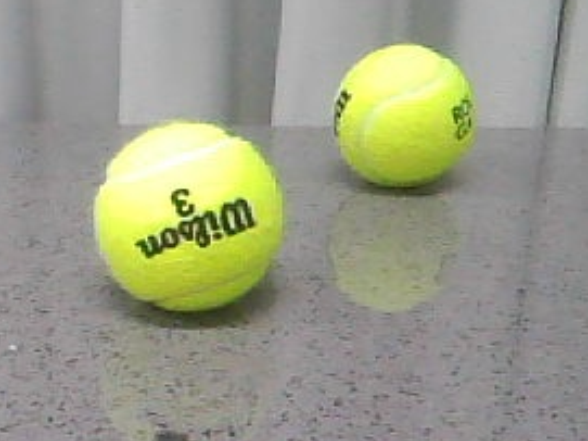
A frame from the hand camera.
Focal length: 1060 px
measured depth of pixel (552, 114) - 67 cm
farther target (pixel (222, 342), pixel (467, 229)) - pixel (467, 229)
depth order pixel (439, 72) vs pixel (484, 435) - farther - pixel (439, 72)
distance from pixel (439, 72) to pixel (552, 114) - 18 cm
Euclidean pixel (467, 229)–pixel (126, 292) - 16 cm
